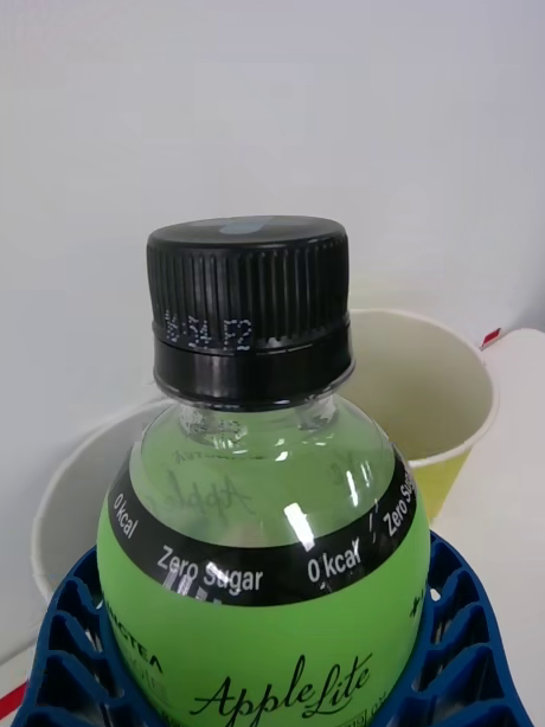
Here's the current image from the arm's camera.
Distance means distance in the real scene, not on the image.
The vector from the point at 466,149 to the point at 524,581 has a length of 471 mm.
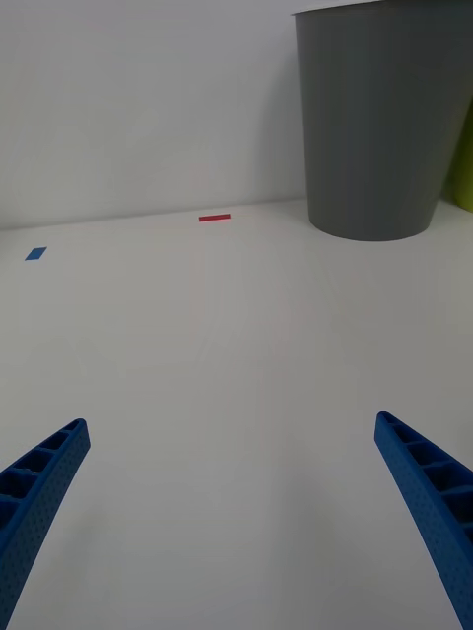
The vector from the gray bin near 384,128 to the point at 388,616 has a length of 394 mm.
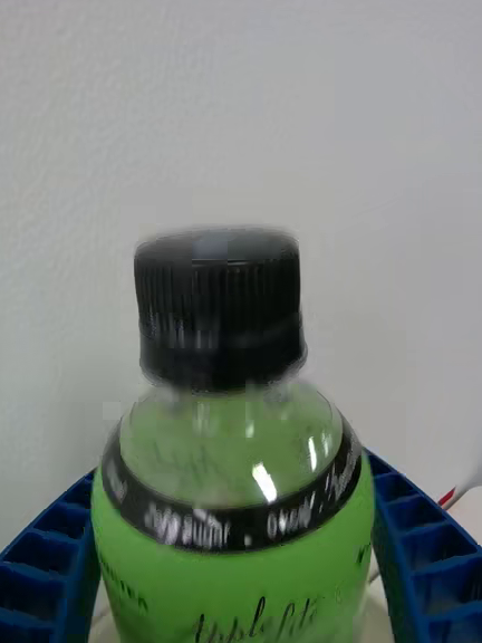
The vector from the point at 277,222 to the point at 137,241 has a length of 72 mm.
